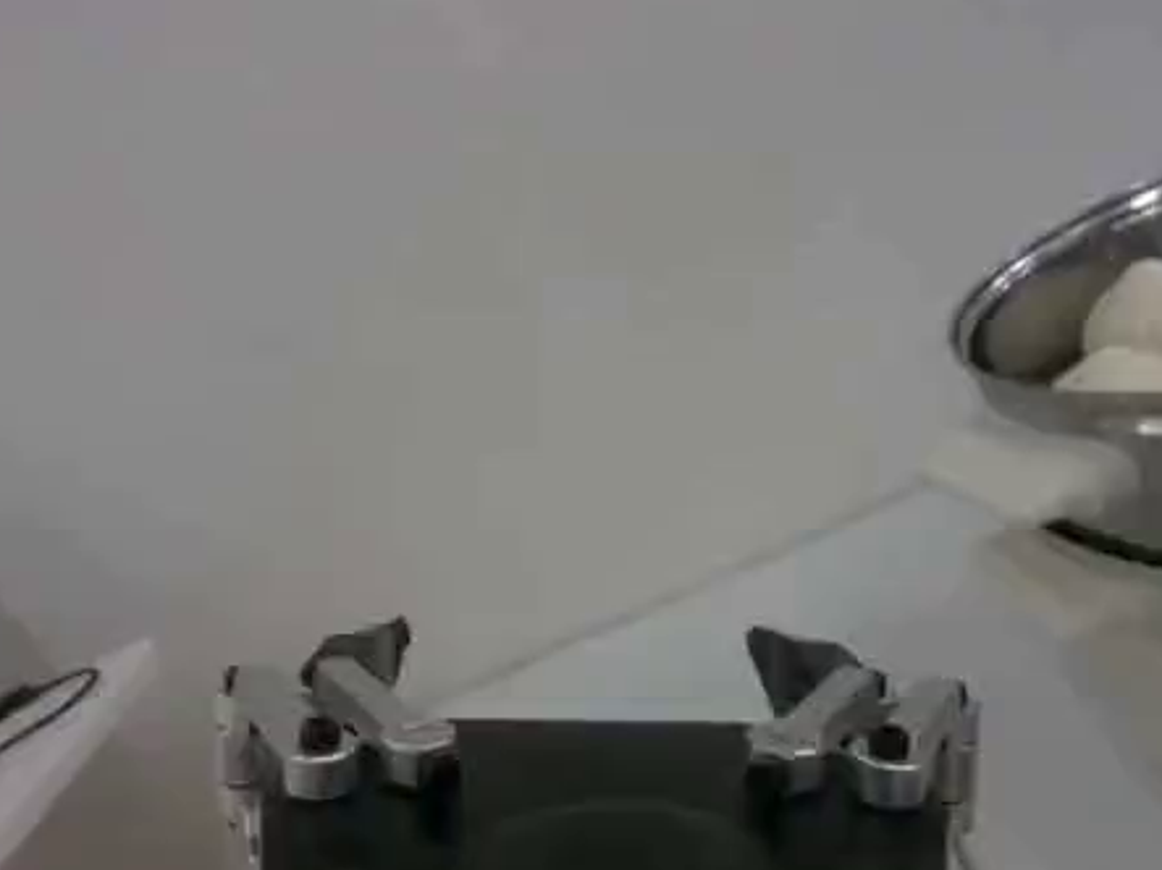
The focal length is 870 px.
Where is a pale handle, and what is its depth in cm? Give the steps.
Position in the image: (1042, 475)
Edge pixels: (935, 456), (1122, 495)
Span in the image = sqrt((1122 - 935)**2 + (495 - 456)**2) = 191 px
Real span ~ 7.0 cm
Distance from the camera = focal length * real span / span in the image = 870 * 7.0 / 191 = 31.9 cm
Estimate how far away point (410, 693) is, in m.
0.813
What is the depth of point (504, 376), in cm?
71.6
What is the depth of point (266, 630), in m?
0.796
